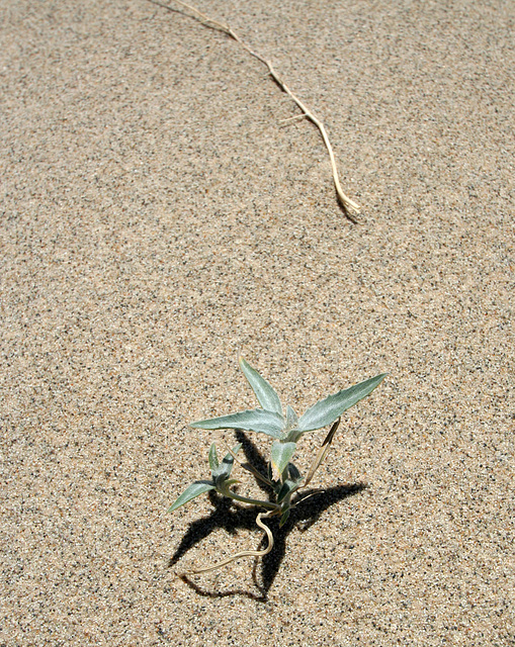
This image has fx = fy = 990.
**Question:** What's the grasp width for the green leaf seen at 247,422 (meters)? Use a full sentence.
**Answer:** The green leaf seen at 247,422 is roughly 0.01 meters across.

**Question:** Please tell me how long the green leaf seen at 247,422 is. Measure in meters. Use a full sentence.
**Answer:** The longest measurement of the green leaf seen at 247,422 is around 0.04 meters.

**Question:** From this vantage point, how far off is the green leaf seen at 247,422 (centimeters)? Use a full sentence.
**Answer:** The distance between the lens and the green leaf seen at 247,422 is 47 centimeters.

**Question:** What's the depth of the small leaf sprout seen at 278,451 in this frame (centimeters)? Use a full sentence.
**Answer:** Along the camera's viewing axis, the small leaf sprout seen at 278,451 is 45 centimeters out.

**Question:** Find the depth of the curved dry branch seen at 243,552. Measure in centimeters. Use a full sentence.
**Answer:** The curved dry branch seen at 243,552 is at a depth of 48 centimeters.

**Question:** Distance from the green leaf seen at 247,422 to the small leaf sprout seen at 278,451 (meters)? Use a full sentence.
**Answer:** In the real scene, the small leaf sprout seen at 278,451 and the green leaf seen at 247,422 are separated by 0.02 meters, point to point.

